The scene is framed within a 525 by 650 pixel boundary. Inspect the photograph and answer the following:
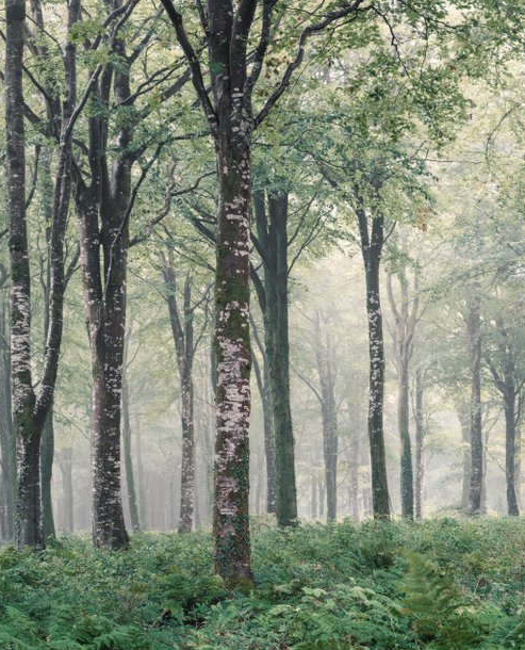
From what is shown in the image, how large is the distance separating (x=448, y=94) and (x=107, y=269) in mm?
7732

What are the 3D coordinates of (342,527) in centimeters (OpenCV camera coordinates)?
(171, 436, 1412)

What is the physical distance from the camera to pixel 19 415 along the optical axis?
38.7ft

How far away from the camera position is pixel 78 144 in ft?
48.4

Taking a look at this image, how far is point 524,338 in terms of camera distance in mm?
29123

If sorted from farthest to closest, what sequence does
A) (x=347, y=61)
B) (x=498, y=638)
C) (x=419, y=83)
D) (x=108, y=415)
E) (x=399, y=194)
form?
(x=347, y=61) → (x=399, y=194) → (x=108, y=415) → (x=419, y=83) → (x=498, y=638)

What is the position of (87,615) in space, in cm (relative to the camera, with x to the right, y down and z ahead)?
(-164, 272, 616)

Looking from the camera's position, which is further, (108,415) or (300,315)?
(300,315)

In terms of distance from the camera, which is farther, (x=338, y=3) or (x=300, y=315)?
(x=300, y=315)

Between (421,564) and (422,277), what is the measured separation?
2415cm

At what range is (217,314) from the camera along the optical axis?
870cm

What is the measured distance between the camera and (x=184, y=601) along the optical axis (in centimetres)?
723

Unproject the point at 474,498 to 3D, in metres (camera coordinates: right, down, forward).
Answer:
(9.32, 7.61, 28.94)

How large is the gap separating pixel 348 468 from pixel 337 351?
807 centimetres

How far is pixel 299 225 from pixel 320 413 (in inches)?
1032

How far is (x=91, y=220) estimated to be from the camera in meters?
14.2

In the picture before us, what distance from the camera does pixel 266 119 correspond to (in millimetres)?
10779

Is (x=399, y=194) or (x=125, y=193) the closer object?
(x=125, y=193)

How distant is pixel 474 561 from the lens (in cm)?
906

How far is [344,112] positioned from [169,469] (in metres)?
46.5

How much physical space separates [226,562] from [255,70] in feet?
21.3

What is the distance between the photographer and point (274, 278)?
18.0 metres

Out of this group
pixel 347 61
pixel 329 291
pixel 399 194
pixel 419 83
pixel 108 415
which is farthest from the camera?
pixel 329 291
